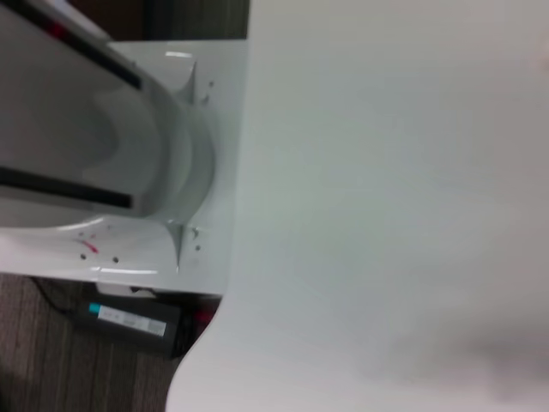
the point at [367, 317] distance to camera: 0.23 m
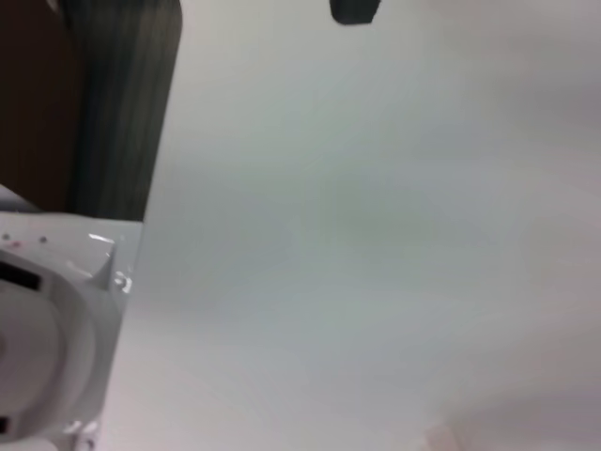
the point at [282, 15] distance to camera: 0.29 m
